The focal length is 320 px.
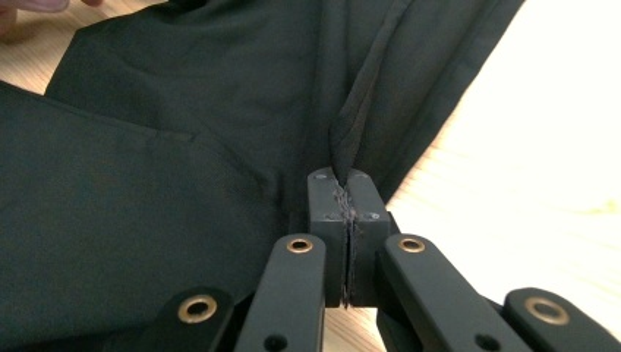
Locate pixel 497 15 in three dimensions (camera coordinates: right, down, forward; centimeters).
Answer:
(10.0, -8.5, 16.9)

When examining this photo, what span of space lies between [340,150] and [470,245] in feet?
0.197

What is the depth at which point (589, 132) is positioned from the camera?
0.136 meters

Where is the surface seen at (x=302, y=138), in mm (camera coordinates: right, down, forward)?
(-4, -17, 150)

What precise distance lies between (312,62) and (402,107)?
0.059m

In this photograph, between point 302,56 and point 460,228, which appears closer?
point 460,228

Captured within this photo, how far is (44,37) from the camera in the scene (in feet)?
0.745

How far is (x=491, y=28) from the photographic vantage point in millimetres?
164

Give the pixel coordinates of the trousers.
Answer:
(182, 132)

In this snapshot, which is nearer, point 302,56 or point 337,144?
point 337,144

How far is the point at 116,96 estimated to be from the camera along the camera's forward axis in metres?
0.185

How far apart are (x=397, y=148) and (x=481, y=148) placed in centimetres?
3.7

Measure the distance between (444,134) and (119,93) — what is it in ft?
0.585

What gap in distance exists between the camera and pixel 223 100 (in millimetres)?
169

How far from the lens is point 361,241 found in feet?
0.255

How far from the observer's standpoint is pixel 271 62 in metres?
0.172

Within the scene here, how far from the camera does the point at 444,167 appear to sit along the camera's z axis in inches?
5.29
